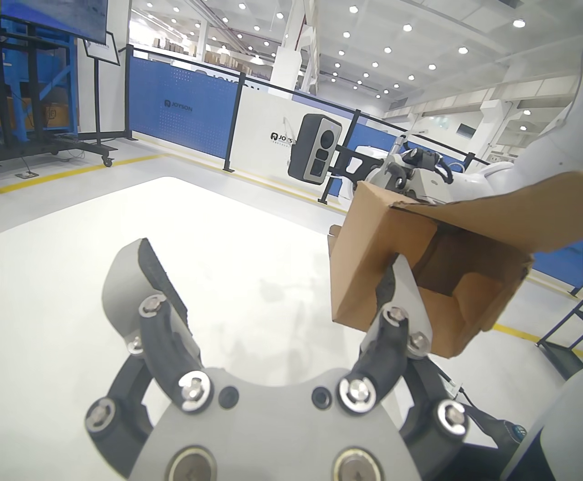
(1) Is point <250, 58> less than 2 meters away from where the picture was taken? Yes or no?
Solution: No.
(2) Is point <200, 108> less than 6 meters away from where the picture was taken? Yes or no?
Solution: Yes.
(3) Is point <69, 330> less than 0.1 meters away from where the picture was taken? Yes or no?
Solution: No.
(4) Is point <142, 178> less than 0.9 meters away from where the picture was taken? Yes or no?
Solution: No.
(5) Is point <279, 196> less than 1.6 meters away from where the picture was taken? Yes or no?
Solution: No.
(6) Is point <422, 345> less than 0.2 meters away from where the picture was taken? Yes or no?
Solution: Yes.
